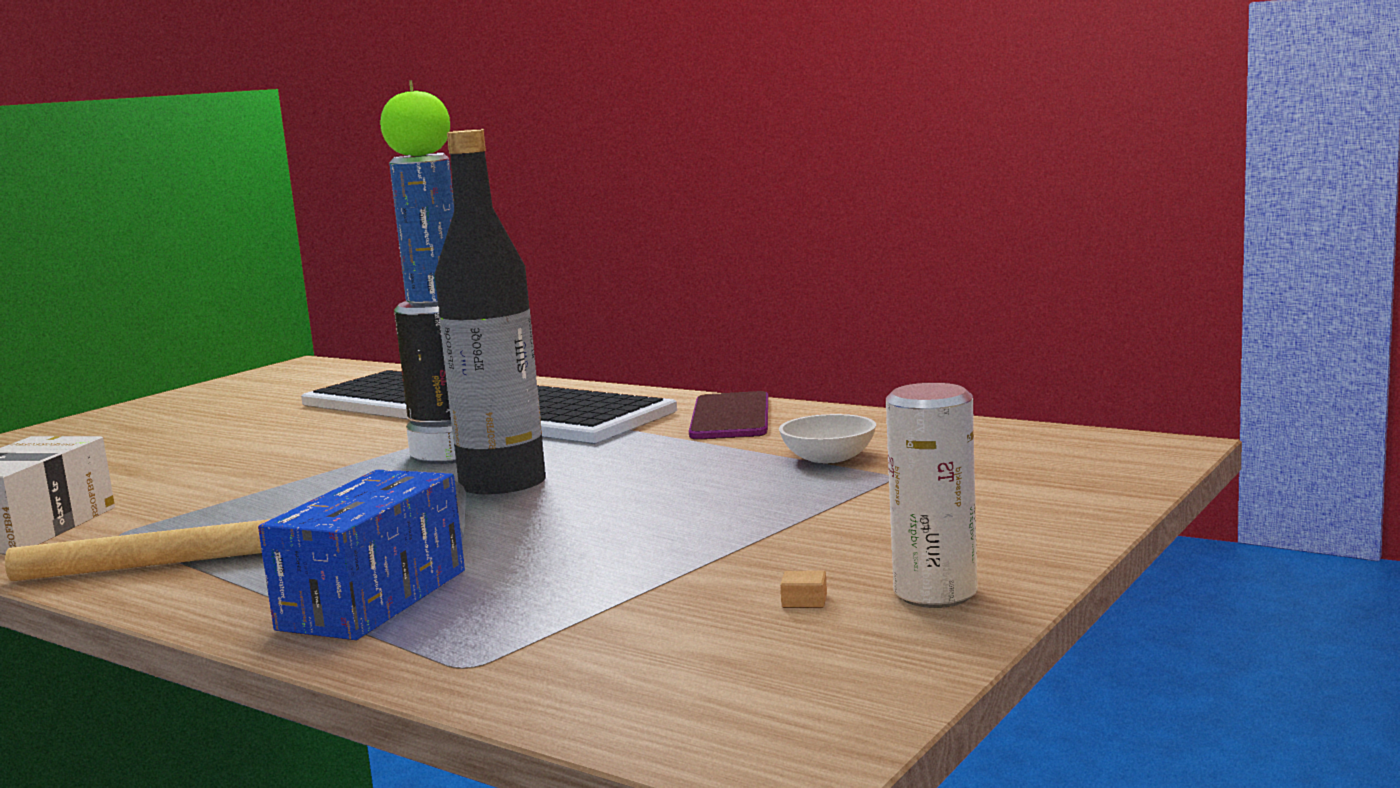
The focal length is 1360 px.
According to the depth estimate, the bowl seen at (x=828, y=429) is 122.3 centimeters from the camera.
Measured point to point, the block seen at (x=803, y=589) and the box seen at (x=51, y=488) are 65.5 centimeters apart.
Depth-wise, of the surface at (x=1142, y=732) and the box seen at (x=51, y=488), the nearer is the box seen at (x=51, y=488).
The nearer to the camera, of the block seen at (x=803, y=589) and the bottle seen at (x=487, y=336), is the block.
